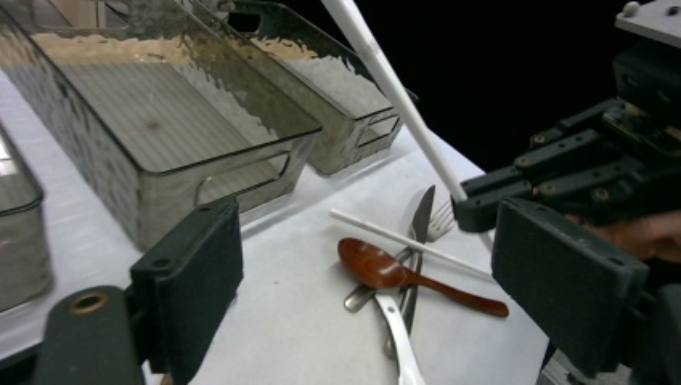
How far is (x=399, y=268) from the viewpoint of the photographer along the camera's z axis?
292mm

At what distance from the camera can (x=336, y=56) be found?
0.485 metres

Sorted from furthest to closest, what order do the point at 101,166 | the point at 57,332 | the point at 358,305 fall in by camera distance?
the point at 358,305 → the point at 101,166 → the point at 57,332

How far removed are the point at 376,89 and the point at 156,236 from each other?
33.3 centimetres

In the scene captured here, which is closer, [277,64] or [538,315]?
[538,315]

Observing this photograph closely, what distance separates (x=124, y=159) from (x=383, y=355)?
214 mm

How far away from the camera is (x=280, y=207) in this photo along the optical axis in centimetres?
31.8

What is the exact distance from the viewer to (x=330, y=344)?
0.243 m

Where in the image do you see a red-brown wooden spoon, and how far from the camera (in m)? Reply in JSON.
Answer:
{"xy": [386, 271], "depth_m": 0.283}

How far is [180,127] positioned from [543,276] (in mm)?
341

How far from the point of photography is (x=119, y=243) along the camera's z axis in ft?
0.777

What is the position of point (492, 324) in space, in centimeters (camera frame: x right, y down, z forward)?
(13.8, 12.0, 31.6)

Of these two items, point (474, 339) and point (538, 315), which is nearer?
point (538, 315)

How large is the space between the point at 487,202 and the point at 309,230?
0.557ft

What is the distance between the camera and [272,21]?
0.515m

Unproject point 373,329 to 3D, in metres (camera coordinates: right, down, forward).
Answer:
(0.025, 0.104, 0.265)

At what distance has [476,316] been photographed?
1.030 feet

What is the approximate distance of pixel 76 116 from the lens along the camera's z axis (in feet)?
0.751
